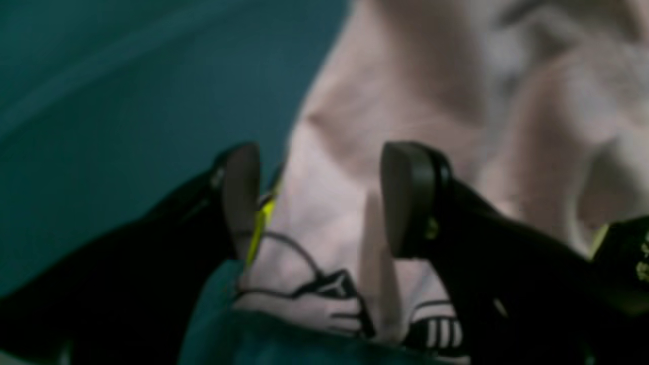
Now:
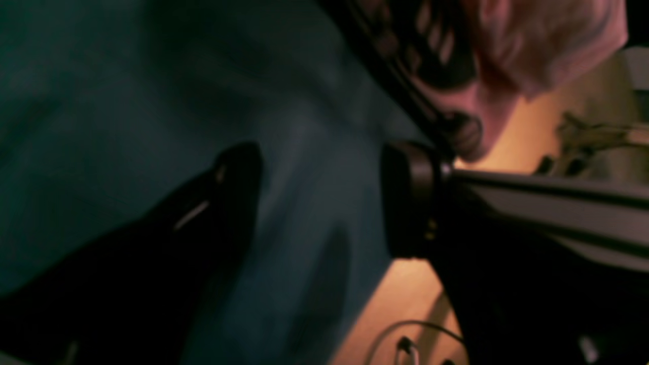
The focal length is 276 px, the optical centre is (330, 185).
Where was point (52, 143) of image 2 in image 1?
out of view
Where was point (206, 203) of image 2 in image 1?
on the gripper
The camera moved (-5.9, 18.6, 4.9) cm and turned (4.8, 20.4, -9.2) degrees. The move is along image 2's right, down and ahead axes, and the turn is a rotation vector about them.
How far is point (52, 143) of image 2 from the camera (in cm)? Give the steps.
Same point in image 1: out of view, so can't triangulate
Estimated depth ≈ 8.1 cm
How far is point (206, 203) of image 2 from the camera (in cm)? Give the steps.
Same point in image 1: it moves with the camera, so can't triangulate
Estimated depth ≈ 7.3 cm
